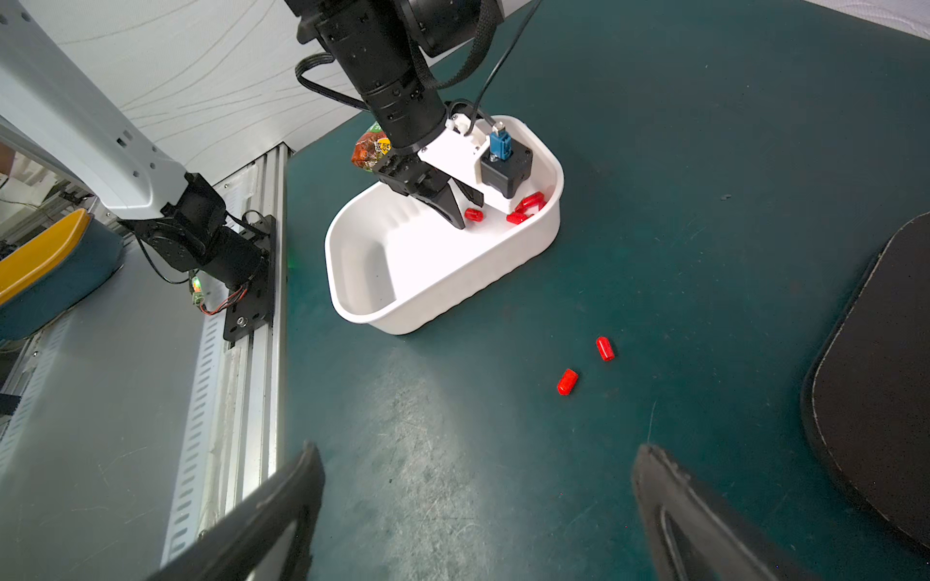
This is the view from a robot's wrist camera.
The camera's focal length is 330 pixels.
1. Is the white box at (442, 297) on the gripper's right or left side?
left
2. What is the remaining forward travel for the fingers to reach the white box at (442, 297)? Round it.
22 cm
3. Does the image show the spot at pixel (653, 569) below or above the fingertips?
below
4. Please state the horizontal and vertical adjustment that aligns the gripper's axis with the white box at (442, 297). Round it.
3 cm left / 6 cm down
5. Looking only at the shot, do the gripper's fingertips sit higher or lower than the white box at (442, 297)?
lower
